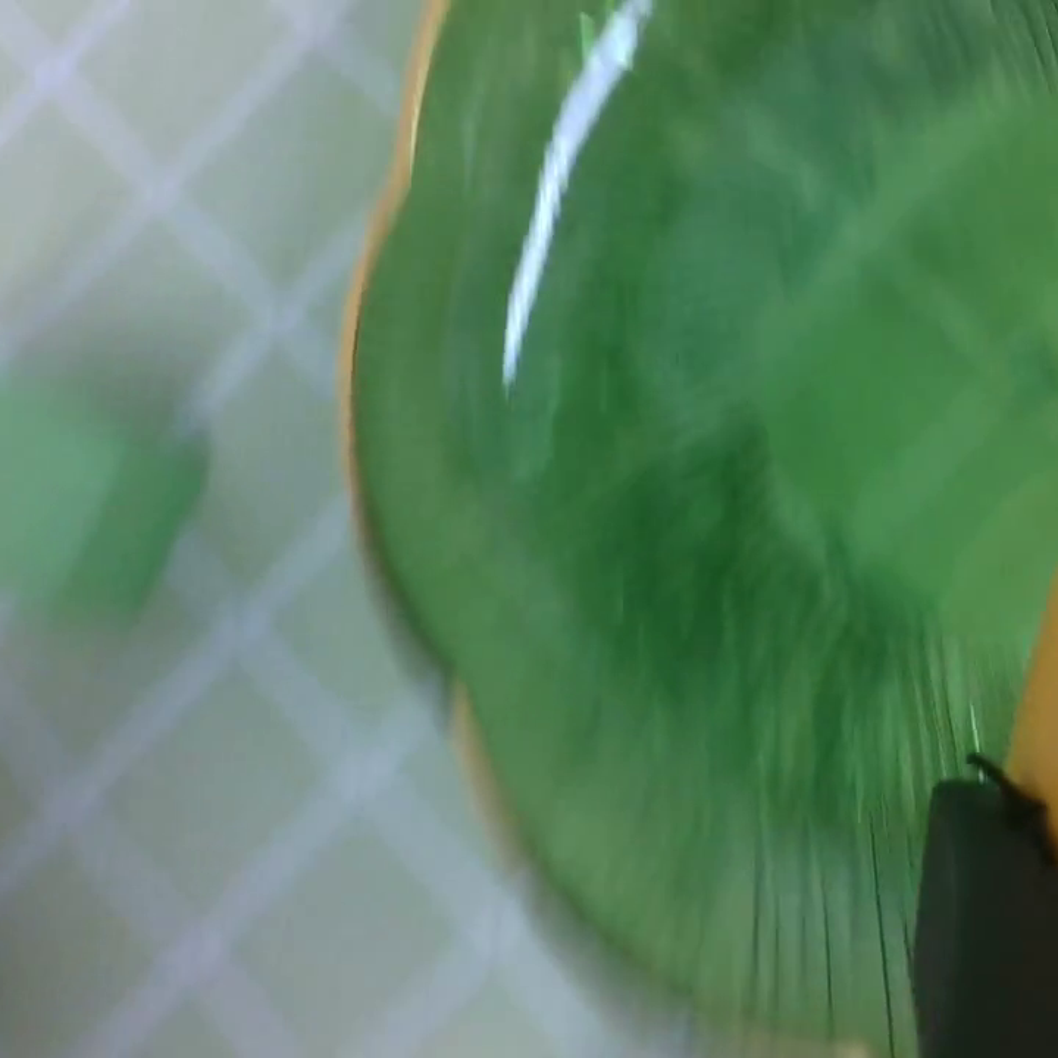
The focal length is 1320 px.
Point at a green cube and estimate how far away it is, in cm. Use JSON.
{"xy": [53, 497], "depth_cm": 25.5}
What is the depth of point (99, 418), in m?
0.284
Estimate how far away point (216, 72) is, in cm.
29.4
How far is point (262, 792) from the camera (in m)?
0.266
